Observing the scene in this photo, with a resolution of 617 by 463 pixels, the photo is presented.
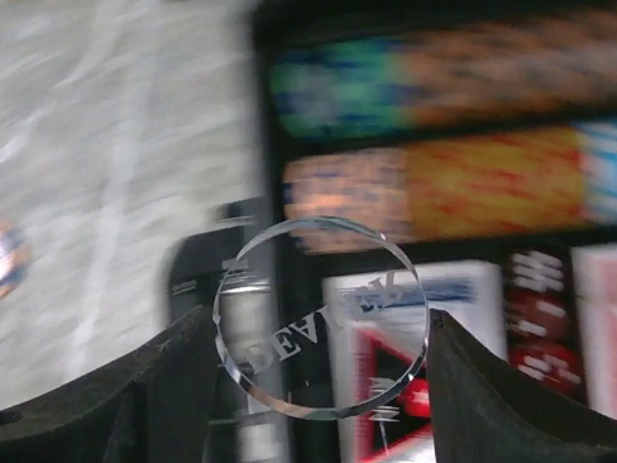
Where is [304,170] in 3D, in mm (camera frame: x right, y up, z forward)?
(-1, 24, 217)

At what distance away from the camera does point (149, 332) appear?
0.271 m

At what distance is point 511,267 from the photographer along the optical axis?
0.218 m

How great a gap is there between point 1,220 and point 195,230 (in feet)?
0.339

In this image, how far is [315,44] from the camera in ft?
0.728

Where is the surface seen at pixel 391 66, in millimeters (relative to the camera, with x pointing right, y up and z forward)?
(32, 63, 210)

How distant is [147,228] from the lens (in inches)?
10.80

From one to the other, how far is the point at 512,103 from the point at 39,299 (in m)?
0.241

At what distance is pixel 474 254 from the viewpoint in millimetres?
221

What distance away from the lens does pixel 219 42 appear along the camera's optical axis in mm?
273

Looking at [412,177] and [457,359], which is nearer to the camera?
[457,359]

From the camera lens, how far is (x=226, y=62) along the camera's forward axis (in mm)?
271

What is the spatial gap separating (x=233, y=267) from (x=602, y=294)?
148 mm

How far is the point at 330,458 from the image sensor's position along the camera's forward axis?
214mm

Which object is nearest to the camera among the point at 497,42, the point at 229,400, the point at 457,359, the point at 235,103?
the point at 457,359

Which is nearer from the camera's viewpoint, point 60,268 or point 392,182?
point 392,182

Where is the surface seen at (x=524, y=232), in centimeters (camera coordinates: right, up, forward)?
(8.8, 0.0, 21.8)

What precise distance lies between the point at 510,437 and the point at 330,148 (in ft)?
0.562

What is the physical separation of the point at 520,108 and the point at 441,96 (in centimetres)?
3.1

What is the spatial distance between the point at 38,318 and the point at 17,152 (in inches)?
3.34

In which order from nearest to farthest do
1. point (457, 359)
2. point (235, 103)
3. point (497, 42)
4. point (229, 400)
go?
point (457, 359)
point (497, 42)
point (229, 400)
point (235, 103)

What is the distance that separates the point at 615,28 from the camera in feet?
0.646

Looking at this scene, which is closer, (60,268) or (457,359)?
(457,359)
